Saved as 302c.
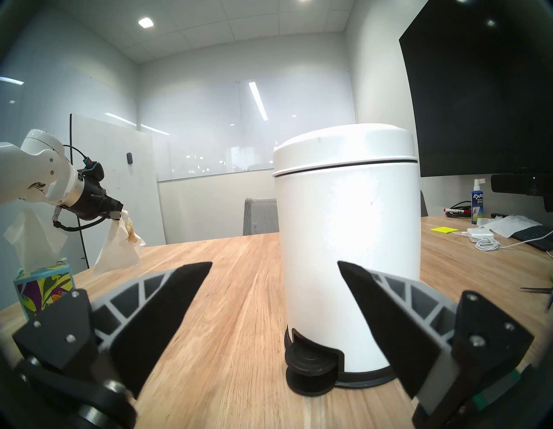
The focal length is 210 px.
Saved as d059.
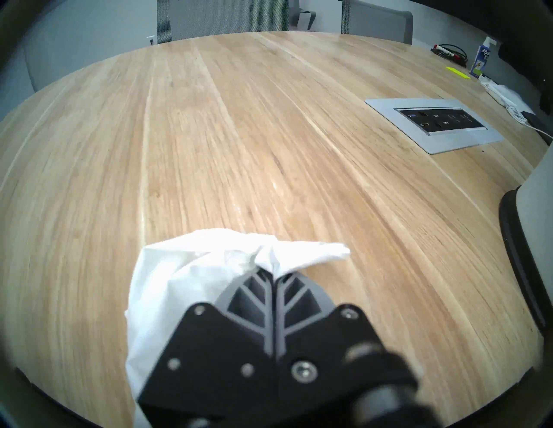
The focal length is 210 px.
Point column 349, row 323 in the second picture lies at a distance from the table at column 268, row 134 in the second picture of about 18 centimetres.
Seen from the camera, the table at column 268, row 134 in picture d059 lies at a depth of 20 centimetres.
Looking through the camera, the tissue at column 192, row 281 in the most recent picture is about 11 centimetres away.
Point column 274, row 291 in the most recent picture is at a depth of 10 centimetres.
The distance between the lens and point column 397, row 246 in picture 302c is 18 centimetres.
